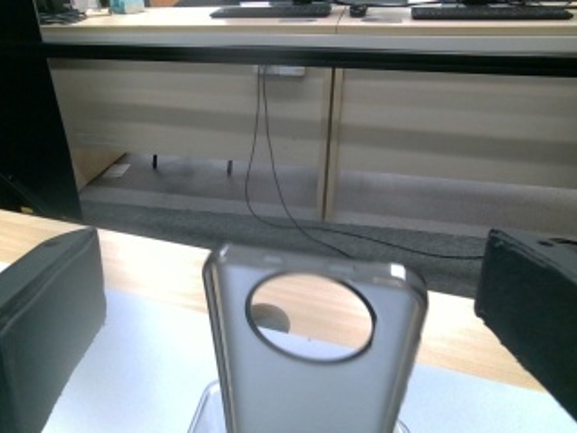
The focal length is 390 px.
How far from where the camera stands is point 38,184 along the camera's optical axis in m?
1.357

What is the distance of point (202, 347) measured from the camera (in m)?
0.304

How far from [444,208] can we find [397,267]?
1.745 m

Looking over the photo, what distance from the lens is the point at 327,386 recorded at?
0.577ft

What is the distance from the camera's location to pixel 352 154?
144.5 centimetres

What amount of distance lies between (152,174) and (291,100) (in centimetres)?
97.3

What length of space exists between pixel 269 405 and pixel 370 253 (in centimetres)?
136.4

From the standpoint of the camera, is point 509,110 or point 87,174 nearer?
point 509,110

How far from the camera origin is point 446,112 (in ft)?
4.270

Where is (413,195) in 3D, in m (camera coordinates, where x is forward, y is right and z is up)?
(1.837, 0.564, 0.095)

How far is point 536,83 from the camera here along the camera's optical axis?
3.968 ft

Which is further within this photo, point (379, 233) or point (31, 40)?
point (379, 233)

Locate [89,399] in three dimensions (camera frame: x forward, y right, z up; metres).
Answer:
(0.263, -0.140, -0.129)

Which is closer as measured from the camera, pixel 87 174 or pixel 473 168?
pixel 473 168

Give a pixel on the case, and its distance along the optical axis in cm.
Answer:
(314, 386), 17.7 cm

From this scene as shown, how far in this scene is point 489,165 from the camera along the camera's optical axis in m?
1.378

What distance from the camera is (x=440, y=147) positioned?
1.372 metres

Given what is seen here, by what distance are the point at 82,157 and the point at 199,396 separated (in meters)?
1.890
